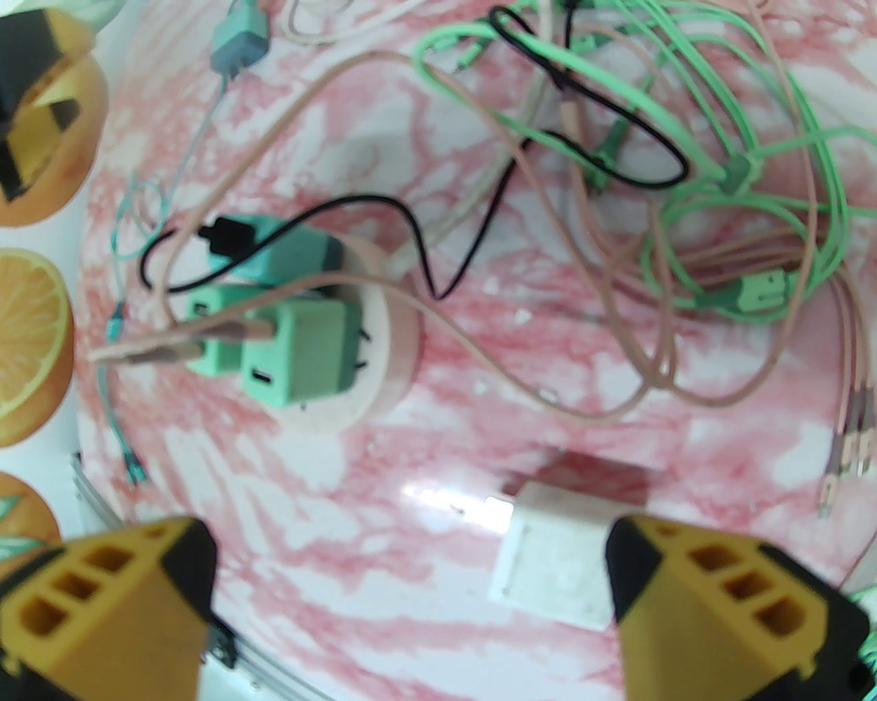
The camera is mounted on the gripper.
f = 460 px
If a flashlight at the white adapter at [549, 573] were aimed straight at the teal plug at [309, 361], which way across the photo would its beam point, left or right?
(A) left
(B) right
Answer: (A) left
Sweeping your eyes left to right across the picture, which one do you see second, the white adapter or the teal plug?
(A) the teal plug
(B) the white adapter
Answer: (B) the white adapter
